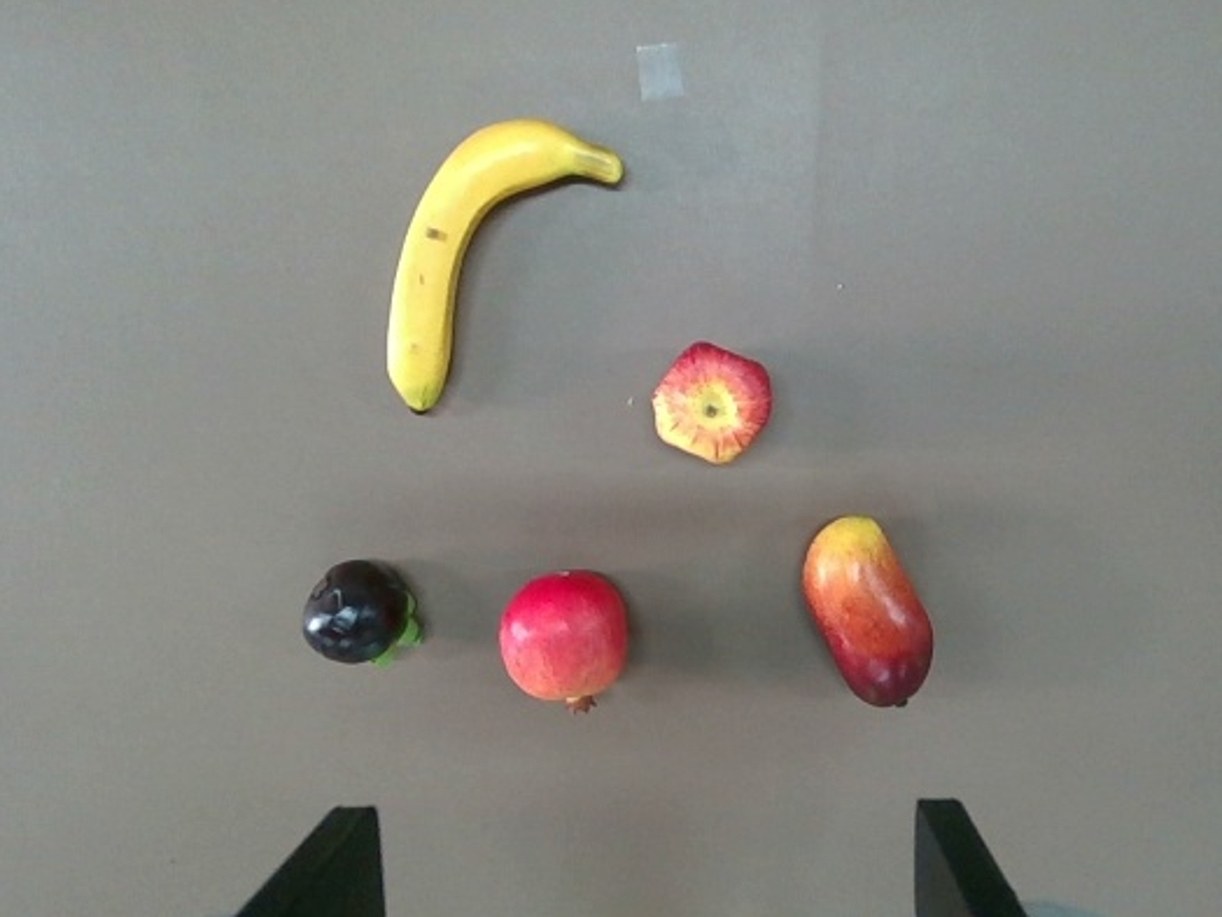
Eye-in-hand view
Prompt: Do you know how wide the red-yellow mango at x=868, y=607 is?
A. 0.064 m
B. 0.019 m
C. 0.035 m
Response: A

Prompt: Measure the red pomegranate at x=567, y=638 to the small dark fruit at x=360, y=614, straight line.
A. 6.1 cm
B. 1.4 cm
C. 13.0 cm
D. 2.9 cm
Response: C

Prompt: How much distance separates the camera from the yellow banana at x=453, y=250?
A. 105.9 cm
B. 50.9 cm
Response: B

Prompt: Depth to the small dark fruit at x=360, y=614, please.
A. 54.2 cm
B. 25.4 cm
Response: A

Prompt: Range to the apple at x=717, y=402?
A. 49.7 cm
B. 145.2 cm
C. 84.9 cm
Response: A

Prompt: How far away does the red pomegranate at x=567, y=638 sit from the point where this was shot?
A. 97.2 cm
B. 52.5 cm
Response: B

